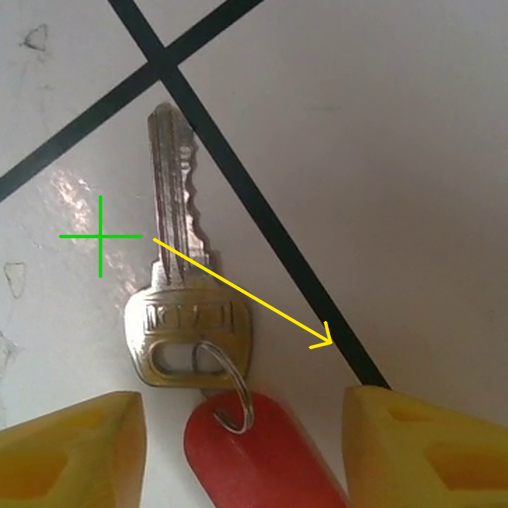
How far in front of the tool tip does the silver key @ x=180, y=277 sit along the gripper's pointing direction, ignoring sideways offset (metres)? Around 0.019 m.
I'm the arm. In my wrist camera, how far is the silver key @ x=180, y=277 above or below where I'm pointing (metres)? Up by 0.016 m.
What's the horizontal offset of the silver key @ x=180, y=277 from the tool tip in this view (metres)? Left by 0.012 m.
